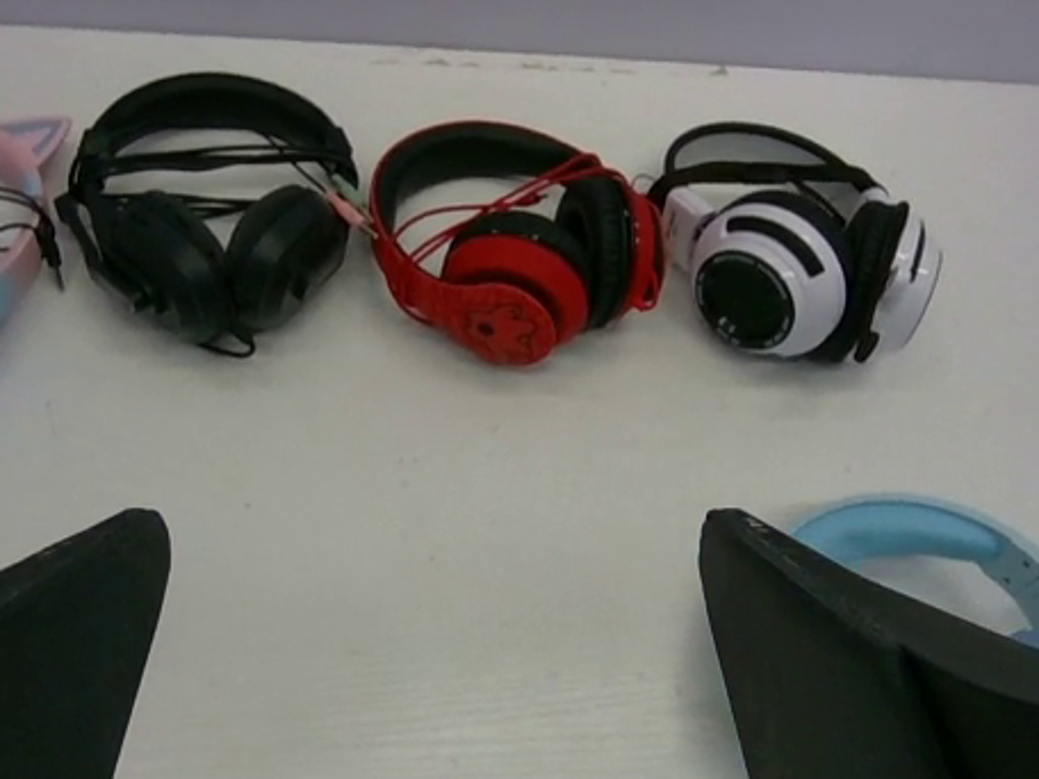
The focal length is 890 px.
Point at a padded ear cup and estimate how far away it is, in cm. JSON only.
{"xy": [290, 240], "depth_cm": 47.4}
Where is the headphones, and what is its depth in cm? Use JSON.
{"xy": [816, 267], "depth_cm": 49.5}
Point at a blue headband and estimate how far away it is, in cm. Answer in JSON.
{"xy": [862, 529], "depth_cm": 47.0}
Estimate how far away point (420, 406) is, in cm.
51.5
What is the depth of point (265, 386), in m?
0.505
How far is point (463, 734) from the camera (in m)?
0.429
